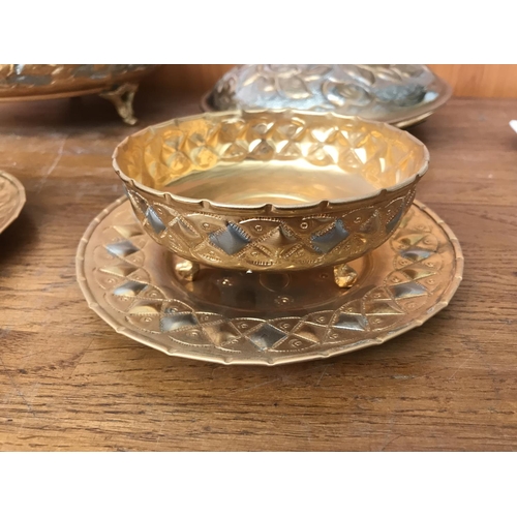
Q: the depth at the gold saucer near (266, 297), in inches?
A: 13.8 in
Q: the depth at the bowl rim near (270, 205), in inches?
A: 12.0 in
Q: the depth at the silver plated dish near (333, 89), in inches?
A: 19.3 in
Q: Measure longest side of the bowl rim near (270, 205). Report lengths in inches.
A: 4.8 in
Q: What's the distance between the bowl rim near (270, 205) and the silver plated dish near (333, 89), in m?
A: 0.207 m
